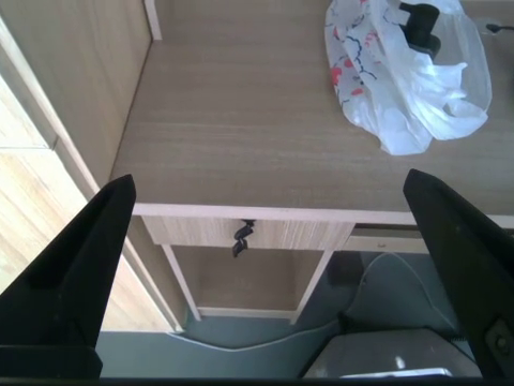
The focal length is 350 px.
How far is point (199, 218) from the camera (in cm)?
46.0
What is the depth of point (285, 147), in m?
0.460
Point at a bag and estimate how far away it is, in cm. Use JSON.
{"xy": [414, 100], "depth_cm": 38.6}
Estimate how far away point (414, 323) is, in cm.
101.1
